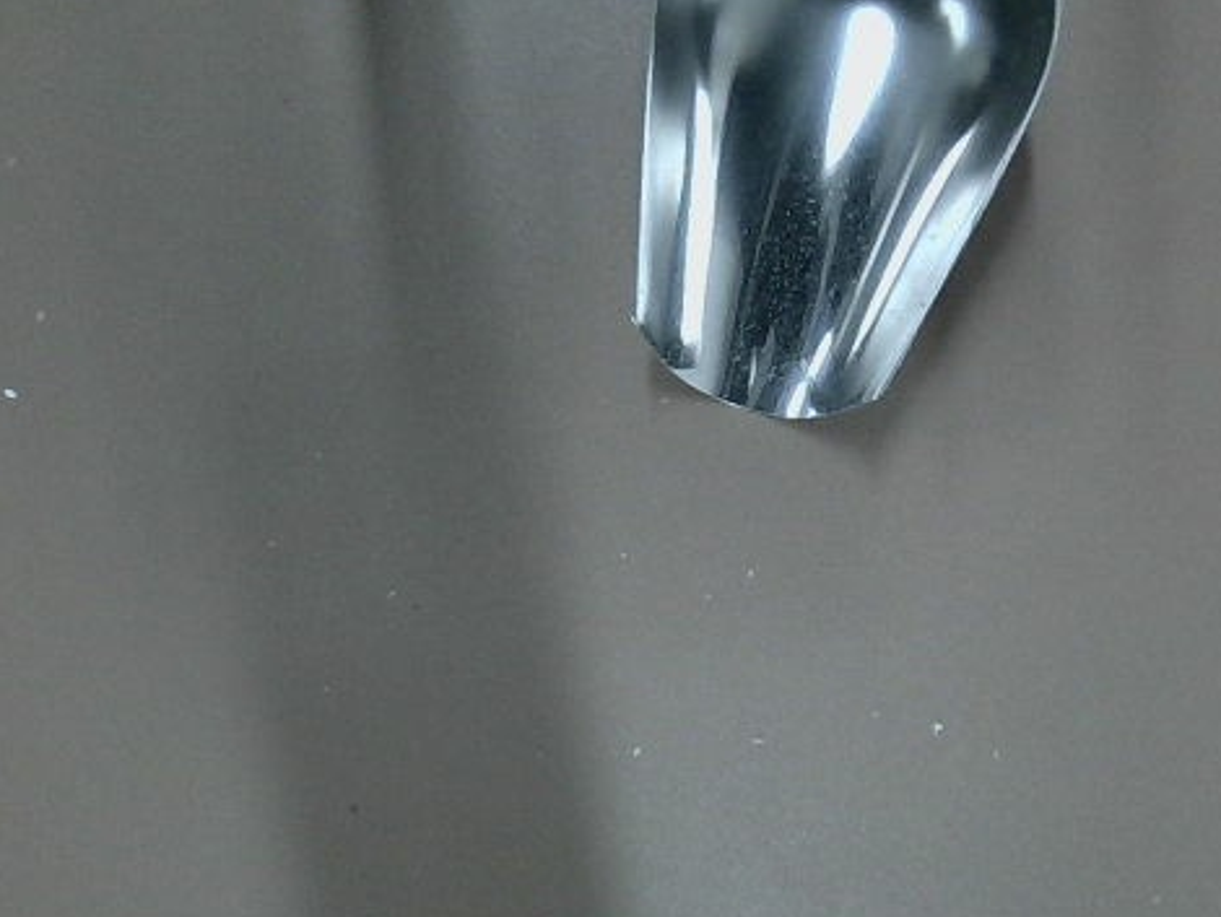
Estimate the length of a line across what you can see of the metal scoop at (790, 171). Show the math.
Real span ≈ 9.0 cm
Opposite edges: (641, 167), (1002, 177)
Apparent span = √((1002 - 641)² + (177 - 167)²) = 361 px
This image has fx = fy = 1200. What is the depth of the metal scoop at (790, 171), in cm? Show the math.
Distance = focal length · real span / apparent span = 1200 · 9.0 / 361 = 29.9 cm
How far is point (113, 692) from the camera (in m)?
0.342
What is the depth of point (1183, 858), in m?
0.344
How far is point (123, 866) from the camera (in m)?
0.346
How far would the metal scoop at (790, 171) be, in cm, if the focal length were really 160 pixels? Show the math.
Distance = focal length · real span / apparent span = 160 · 9.0 / 361 = 4.0 cm
